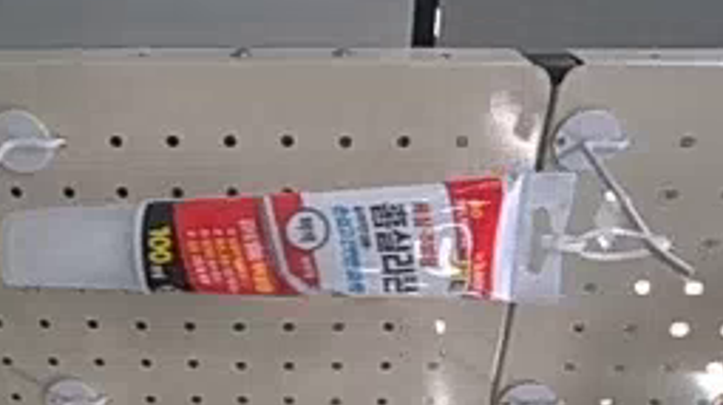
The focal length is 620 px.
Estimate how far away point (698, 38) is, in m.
0.33
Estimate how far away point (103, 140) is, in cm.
31.3
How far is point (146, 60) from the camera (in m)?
0.30
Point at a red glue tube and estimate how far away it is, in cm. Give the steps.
Pixel: (432, 239)
Edge pixels: (1, 236), (545, 236)
Size in the image = 545 - 1 = 544 px
Physical size: about 20.1 cm
Depth = focal length * physical size / size in the image = 620 * 20.1 / 544 = 22.9 cm
